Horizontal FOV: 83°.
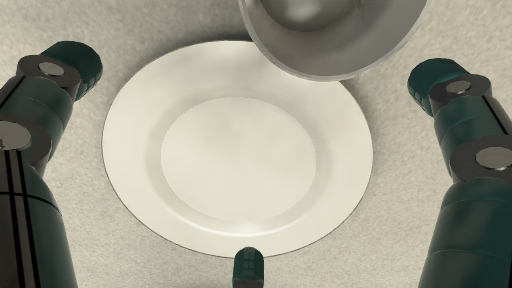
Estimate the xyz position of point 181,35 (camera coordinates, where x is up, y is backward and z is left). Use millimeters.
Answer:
(86, -230, 59)

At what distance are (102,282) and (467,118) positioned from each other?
1.611 feet

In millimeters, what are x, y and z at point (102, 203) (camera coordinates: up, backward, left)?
(-69, -334, 177)

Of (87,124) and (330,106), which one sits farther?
(87,124)

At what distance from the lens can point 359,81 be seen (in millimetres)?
248

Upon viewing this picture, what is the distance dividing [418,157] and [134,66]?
28.1cm

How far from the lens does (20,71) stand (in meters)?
0.083

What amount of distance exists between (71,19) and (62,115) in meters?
0.190

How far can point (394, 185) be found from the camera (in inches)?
12.22

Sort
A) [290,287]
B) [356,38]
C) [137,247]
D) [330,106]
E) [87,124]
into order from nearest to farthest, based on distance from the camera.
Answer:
[356,38], [330,106], [87,124], [137,247], [290,287]

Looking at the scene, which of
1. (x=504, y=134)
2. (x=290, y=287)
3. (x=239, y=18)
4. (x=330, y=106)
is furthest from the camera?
(x=290, y=287)

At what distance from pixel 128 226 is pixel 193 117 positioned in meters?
0.184

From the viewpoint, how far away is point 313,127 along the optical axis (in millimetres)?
261

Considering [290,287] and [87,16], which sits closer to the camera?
[87,16]

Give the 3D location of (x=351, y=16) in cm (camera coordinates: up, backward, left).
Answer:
(8.9, -20.2, -6.7)

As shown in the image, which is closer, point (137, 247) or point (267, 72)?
point (267, 72)

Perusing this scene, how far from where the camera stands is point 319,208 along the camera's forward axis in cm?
31.0

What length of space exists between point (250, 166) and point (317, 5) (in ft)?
0.517

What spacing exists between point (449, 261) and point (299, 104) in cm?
19.9

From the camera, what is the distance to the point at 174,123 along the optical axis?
0.268 m

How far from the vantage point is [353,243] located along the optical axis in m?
0.364

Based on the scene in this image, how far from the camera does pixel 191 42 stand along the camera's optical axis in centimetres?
23.3

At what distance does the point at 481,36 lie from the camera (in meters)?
0.226
